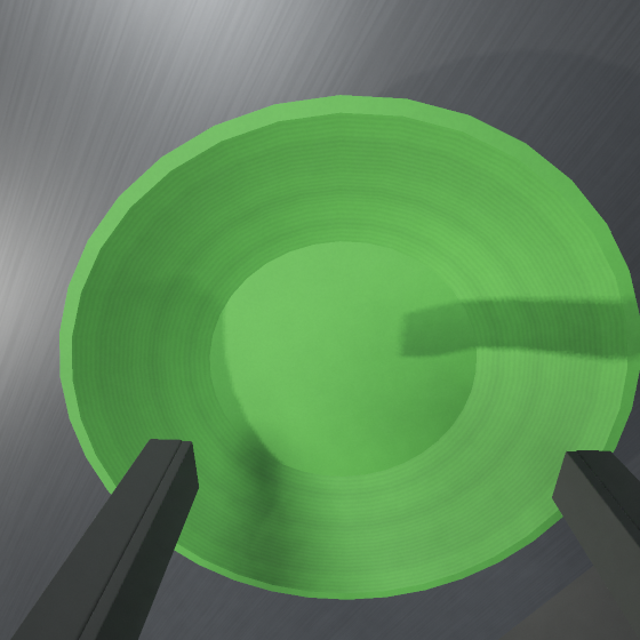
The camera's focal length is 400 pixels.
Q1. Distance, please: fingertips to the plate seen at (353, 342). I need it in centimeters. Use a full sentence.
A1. The gap between the jaw tips and the plate seen at (353, 342) is about 4.0 cm.

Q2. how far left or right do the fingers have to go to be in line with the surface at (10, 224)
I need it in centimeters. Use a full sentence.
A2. To be in line with the surface at (10, 224), the fingertips should slide 9.9 cm left.

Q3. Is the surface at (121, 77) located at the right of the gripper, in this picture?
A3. no

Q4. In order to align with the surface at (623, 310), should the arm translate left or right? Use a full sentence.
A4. To reach the surface at (623, 310), the hand has to go right.

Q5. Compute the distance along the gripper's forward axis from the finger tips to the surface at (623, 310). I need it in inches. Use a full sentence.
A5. The surface at (623, 310) lies ahead of the gripper tips, along the gripper axis, by 0.7 in.

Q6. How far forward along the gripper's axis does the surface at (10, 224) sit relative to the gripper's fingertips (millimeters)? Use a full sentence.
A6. Moving straight along its axis, the tool tip reaches the level of the surface at (10, 224) after 40 mm.

